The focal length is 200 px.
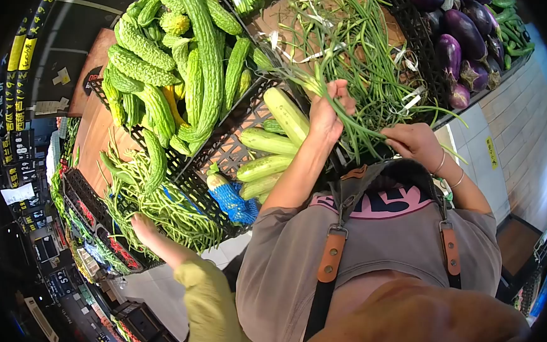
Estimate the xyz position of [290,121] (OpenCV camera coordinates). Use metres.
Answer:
(0.039, -0.113, 0.431)

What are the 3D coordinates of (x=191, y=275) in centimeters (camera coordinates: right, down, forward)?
(-20.6, 25.8, 40.3)

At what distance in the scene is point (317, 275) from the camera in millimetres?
187

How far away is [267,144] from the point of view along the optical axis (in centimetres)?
49.4

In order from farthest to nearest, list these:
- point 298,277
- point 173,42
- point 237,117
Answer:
point 237,117 > point 173,42 > point 298,277

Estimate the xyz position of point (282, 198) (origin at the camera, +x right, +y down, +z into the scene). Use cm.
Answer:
(1.7, 5.2, 36.6)

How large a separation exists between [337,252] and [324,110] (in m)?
0.224

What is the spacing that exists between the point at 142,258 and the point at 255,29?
1.160 meters

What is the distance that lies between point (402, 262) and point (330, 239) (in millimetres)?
94

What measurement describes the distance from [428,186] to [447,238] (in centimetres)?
7.9

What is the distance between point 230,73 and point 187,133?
0.612 ft

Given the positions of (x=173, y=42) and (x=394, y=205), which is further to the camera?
(x=173, y=42)

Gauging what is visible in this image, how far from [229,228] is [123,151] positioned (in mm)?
545

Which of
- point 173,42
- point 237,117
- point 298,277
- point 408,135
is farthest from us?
point 237,117

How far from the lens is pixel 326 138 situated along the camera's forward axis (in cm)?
32.2

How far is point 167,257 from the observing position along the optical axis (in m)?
0.463

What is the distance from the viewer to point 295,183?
0.355 meters

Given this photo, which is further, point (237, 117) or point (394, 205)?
point (237, 117)

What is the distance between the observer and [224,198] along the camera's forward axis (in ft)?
1.882

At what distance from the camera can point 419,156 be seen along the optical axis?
25.5 centimetres

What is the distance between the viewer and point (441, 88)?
0.334 meters

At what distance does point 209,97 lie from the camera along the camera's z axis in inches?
14.70

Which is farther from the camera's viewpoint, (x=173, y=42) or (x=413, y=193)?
(x=173, y=42)
